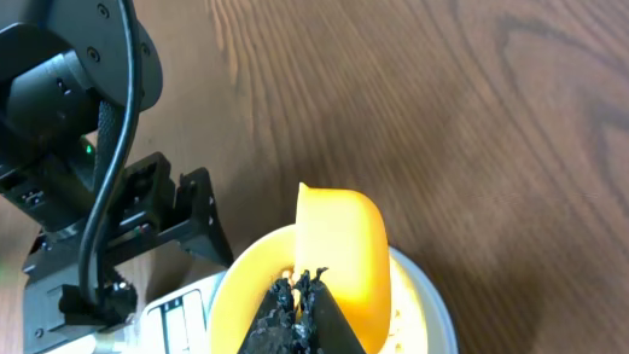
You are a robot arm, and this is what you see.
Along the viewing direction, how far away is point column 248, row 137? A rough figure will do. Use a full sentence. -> The camera is separated from point column 248, row 137 by 38 centimeters.
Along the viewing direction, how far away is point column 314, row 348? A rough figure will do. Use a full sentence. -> The camera is separated from point column 314, row 348 by 7 centimeters.
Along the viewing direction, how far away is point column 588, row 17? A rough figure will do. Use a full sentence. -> The camera is separated from point column 588, row 17 by 34 centimeters.
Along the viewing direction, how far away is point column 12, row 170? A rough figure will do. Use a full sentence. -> The camera is separated from point column 12, row 170 by 19 centimeters.
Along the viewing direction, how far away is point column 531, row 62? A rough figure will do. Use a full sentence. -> The camera is separated from point column 531, row 62 by 34 centimeters.
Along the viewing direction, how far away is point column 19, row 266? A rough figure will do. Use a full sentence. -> The camera is separated from point column 19, row 266 by 39 centimeters.
